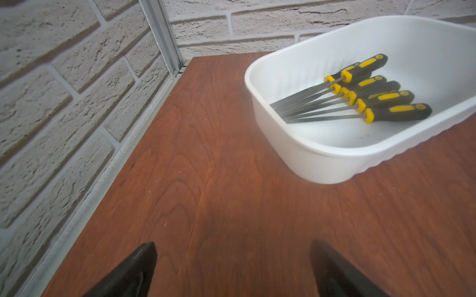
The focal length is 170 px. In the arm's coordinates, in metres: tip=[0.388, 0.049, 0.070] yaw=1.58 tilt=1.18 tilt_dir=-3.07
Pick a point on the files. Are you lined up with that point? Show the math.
Files: pixel (347, 98)
Where the gripper would land, going straight down: (246, 262)
Gap right in the picture: about 0.154 m
Gap up in the picture: about 0.184 m
Picture right, in the arm's axes = (cos(yaw), sin(yaw)) = (cos(1.58), sin(1.58)) = (-0.009, 1.000)
Picture up, in the arm's axes = (-sin(yaw), cos(yaw)) = (-1.000, -0.009)
Move = gap right * picture right + gap up * picture up = 0.154 * (-0.009, 1.000) + 0.184 * (-1.000, -0.009) = (-0.185, 0.152) m
New position = tip + move = (0.388, 0.049) + (-0.185, 0.152) = (0.203, 0.201) m
Distance to move = sqrt((-0.185)^2 + 0.152^2) = 0.239 m
Lined up (within 0.02 m)? 0.239 >= 0.02, so no
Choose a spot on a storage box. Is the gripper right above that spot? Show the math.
Storage box: pixel (321, 165)
Where the gripper would land, going straight down: (246, 262)
Gap right in the picture: about 0.073 m
Gap up in the picture: about 0.063 m
Picture right, in the arm's axes = (cos(yaw), sin(yaw)) = (cos(1.58), sin(1.58)) = (-0.009, 1.000)
Picture up, in the arm's axes = (-sin(yaw), cos(yaw)) = (-1.000, -0.009)
Move = gap right * picture right + gap up * picture up = 0.073 * (-0.009, 1.000) + 0.063 * (-1.000, -0.009) = (-0.064, 0.072) m
New position = tip + move = (0.388, 0.049) + (-0.064, 0.072) = (0.324, 0.121) m
Distance to move = sqrt((-0.064)^2 + 0.072^2) = 0.096 m
Lined up (within 0.02 m)? 0.096 >= 0.02, so no
